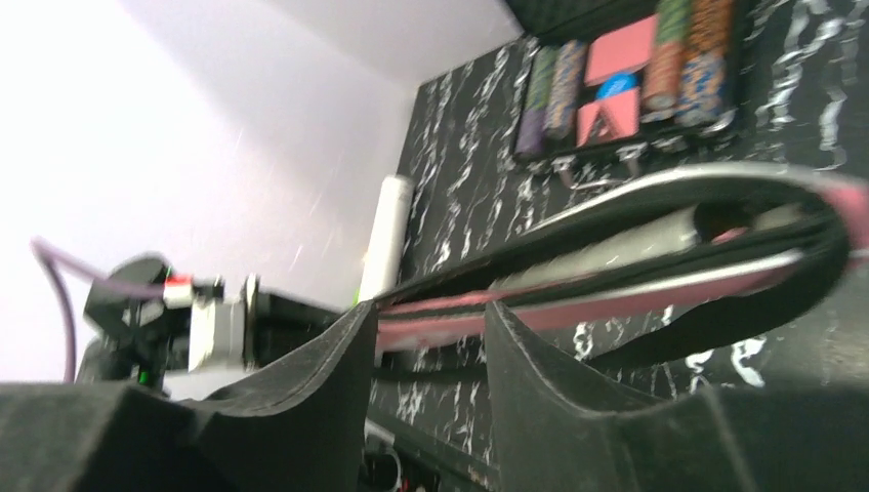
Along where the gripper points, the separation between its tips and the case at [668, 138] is 32 cm.
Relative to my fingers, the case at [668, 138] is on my right.
